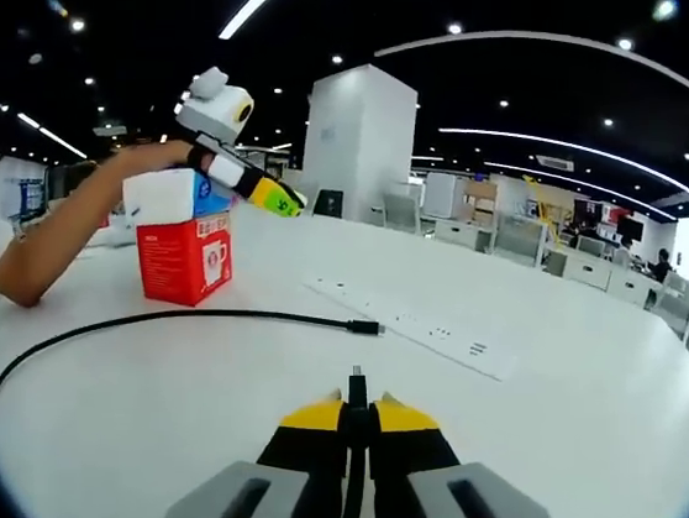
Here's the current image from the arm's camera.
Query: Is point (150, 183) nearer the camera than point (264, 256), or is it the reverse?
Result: Point (150, 183)
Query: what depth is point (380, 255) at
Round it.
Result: About 0.56 m
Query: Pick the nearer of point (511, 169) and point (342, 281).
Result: Point (342, 281)
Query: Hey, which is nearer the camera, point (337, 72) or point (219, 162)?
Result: Point (219, 162)
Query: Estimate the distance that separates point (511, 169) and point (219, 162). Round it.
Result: About 6.93 m
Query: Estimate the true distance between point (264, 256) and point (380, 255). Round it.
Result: About 0.24 m
